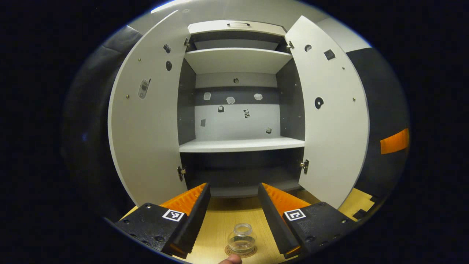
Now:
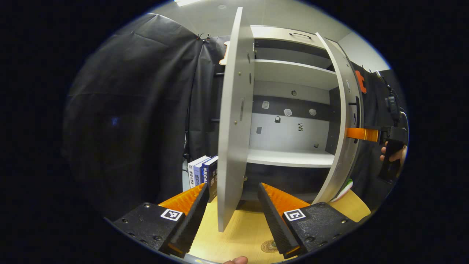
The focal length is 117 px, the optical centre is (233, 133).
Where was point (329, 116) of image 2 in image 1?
[278, 99]
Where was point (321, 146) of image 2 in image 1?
[275, 131]
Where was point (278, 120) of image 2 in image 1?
[222, 109]
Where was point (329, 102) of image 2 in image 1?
[276, 85]
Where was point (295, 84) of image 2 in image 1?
[237, 72]
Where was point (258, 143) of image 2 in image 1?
[204, 135]
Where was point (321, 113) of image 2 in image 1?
[269, 97]
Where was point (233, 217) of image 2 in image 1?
hidden
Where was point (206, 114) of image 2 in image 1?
hidden
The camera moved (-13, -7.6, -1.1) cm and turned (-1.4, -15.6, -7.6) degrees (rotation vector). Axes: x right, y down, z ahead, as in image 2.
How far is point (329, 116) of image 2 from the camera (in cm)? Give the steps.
Match in image 1: (278, 99)
Lens distortion: too large to triangulate
Depth by eye ≈ 54.0 cm
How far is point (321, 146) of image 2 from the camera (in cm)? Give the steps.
Match in image 1: (275, 131)
Lens distortion: too large to triangulate
Depth by eye ≈ 58.1 cm
